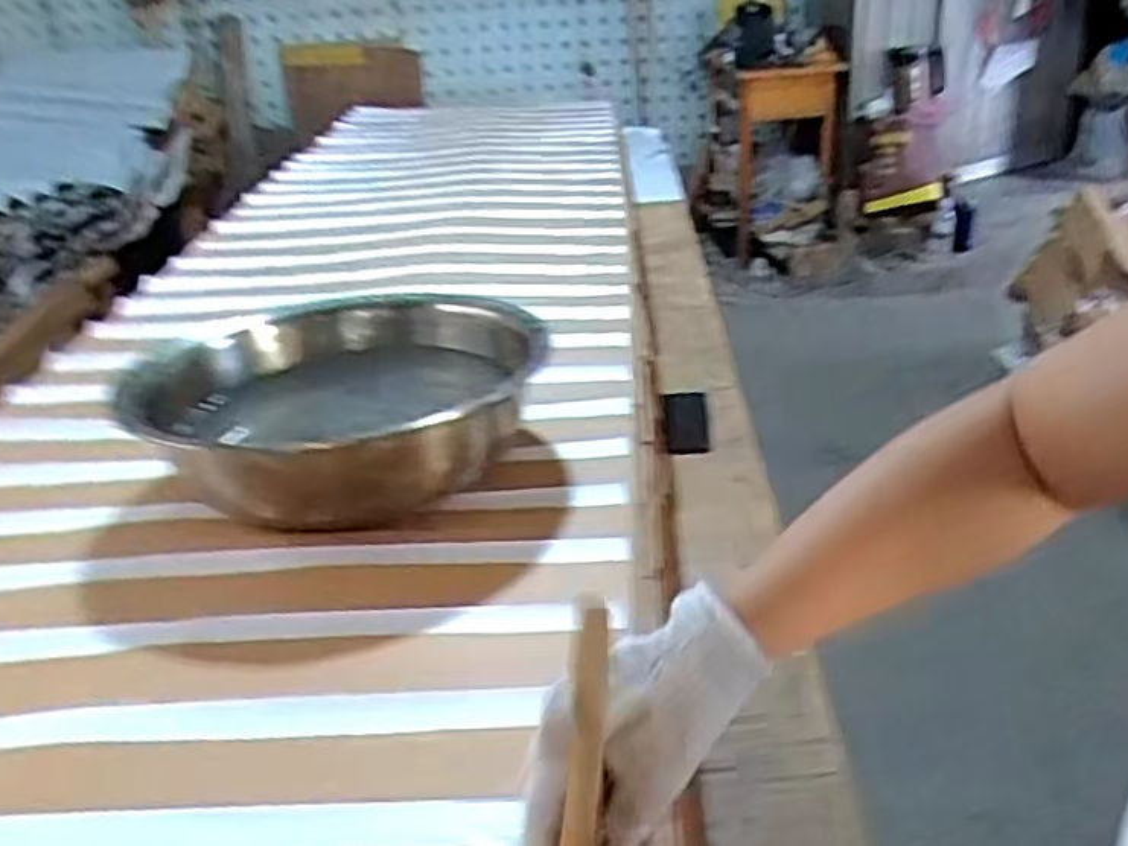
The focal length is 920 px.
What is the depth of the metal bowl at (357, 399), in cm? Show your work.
Edge pixels: (111, 410), (549, 354)
True size ≈ 43.4 cm
Size in the image = sqrt((549 - 111)^2 + (410 - 354)^2) = 442 px
Distance from the camera = focal length * true size / size in the image = 920 * 43.4 / 442 = 90.3 cm
